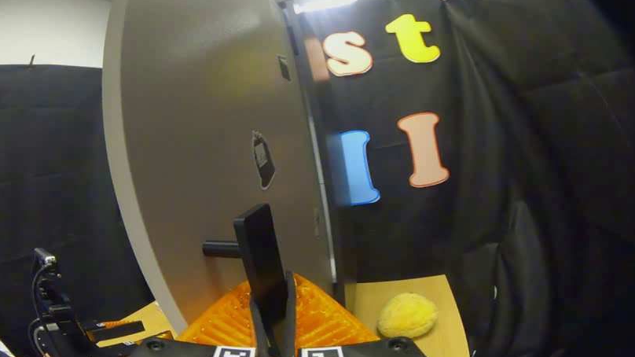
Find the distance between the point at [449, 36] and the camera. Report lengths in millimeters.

~849 millimeters.

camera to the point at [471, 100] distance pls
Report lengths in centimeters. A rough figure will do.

~88 centimeters.

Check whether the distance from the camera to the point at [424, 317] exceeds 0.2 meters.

Yes.

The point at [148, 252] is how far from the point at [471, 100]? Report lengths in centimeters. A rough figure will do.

~116 centimeters.

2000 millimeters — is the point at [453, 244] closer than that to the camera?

Yes.

